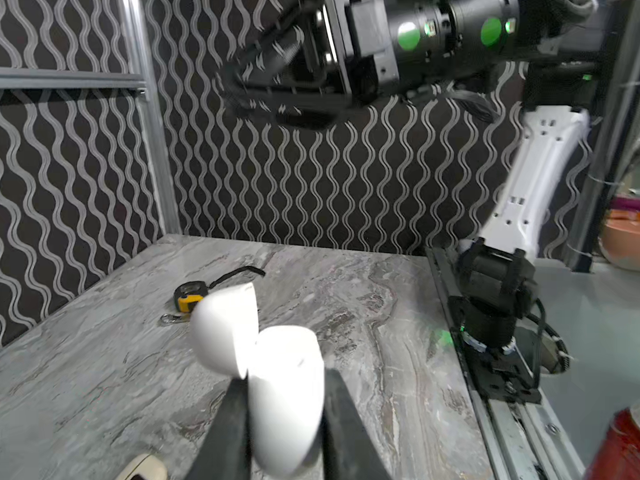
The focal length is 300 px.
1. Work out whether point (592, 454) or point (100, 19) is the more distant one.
Point (100, 19)
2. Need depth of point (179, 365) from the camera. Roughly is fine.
45 cm
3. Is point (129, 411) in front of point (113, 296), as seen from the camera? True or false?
True
